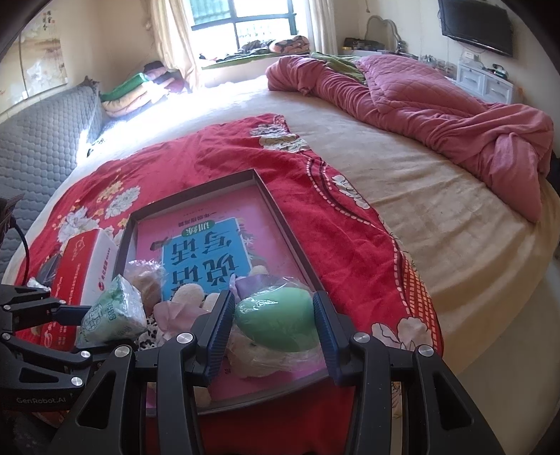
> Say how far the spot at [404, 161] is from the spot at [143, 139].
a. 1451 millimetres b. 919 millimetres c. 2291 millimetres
b. 919 millimetres
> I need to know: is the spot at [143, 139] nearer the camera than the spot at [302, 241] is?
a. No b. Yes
a. No
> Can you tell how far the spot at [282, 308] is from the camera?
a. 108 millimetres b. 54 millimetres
a. 108 millimetres
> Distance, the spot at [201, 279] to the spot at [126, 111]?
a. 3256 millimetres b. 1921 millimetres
b. 1921 millimetres
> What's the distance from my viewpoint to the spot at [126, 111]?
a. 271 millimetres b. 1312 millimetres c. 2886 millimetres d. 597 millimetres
b. 1312 millimetres
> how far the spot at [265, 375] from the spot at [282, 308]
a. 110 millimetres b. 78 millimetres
b. 78 millimetres
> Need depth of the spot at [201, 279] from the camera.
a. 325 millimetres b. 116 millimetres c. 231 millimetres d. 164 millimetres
c. 231 millimetres
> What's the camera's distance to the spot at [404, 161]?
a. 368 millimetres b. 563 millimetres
a. 368 millimetres
